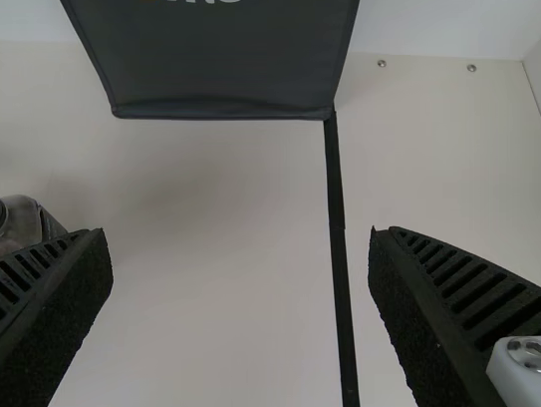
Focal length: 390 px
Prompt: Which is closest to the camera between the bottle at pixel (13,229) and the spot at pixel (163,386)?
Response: bottle at pixel (13,229)

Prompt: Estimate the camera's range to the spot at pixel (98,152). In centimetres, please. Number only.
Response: 50.3

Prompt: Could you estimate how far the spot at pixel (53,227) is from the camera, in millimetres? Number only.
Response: 357

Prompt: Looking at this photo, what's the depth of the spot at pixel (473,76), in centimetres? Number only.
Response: 59.9

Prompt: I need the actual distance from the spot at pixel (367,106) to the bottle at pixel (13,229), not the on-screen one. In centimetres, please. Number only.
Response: 45.4

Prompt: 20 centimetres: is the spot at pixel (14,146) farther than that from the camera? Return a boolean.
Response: True

